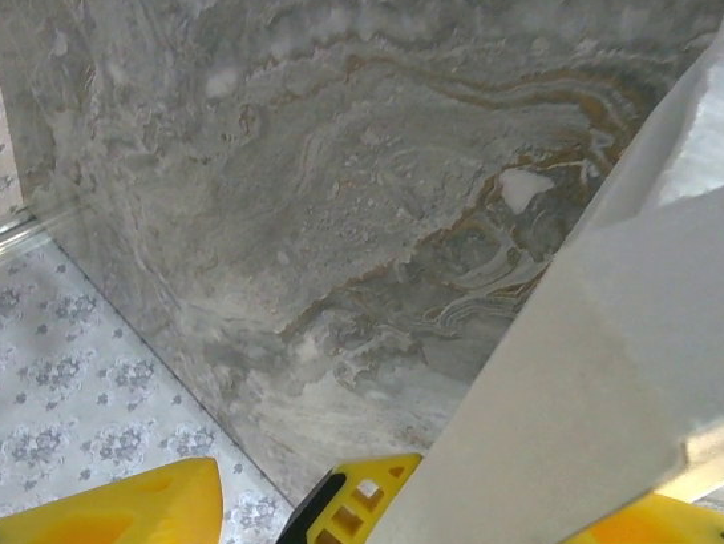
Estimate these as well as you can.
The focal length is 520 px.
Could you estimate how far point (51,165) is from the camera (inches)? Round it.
Somewhere near 20in.
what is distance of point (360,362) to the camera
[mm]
It's roughly 355mm from the lens.
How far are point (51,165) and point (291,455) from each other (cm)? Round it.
roughly 39cm
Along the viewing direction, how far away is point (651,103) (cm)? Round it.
It's roughly 17cm from the lens.
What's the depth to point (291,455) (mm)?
Maybe 533mm.
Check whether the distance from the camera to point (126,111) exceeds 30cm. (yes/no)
yes
